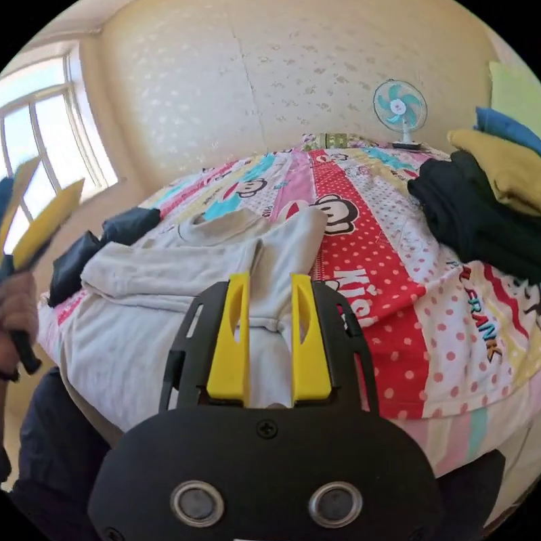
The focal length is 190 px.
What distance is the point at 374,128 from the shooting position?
1296 millimetres

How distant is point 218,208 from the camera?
661mm

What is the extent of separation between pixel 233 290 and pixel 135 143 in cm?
275.3

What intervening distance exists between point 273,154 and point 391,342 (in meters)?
1.764

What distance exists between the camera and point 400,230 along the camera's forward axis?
0.321m

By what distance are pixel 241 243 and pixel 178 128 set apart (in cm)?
209.8

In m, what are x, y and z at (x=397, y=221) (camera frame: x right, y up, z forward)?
(0.272, 0.110, 0.351)

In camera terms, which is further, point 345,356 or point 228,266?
point 228,266

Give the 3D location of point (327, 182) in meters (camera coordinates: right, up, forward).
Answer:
(0.206, 0.321, 0.636)

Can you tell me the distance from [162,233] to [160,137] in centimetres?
193.1

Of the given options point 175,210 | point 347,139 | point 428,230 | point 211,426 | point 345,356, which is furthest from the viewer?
point 347,139

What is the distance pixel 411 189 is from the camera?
43.8 cm

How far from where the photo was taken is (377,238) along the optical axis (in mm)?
318

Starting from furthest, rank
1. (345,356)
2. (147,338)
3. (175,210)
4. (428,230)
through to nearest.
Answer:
(175,210), (428,230), (147,338), (345,356)

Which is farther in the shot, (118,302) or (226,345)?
(118,302)

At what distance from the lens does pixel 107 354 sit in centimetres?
21.8

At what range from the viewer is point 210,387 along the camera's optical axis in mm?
57

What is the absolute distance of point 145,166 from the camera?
185.5 cm

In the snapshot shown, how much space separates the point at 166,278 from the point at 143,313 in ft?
0.265

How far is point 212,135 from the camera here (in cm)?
160.4

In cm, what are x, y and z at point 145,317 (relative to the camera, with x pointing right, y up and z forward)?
(-20.6, -7.5, 26.6)

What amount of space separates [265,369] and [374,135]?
6.592 feet
